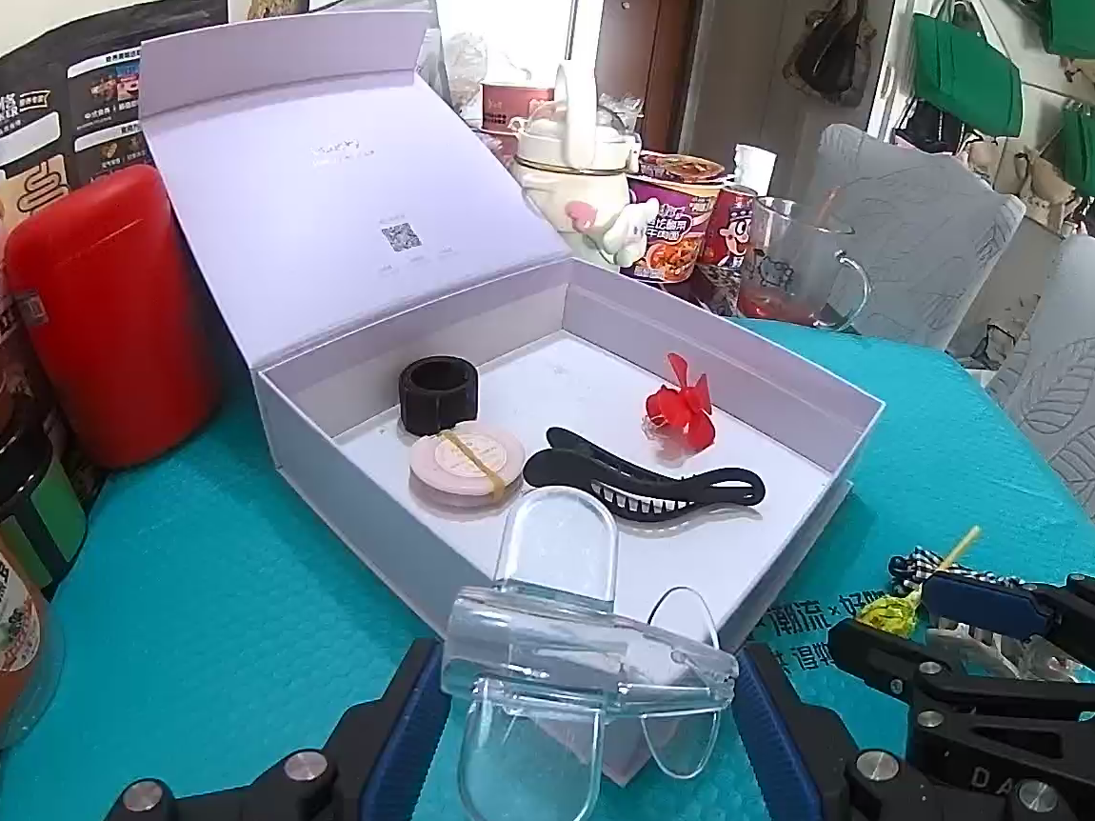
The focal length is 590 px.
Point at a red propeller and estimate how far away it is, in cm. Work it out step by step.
Location: (680, 412)
Opposite edges: (674, 352), (683, 451)
Size in pixels = sqrt((683 - 674)**2 + (451 - 352)**2) = 99 px
Physical size ~ 5.4 cm
Depth = focal length * physical size / size in pixels = 590 * 5.4 / 99 = 32.2 cm
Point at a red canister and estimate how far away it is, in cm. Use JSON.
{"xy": [111, 310], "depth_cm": 20.2}
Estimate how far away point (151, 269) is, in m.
0.214
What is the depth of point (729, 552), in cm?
25.9
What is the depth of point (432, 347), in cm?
30.9
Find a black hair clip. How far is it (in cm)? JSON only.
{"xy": [643, 491], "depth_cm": 25.5}
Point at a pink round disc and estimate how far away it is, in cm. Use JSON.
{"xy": [466, 464], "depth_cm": 26.1}
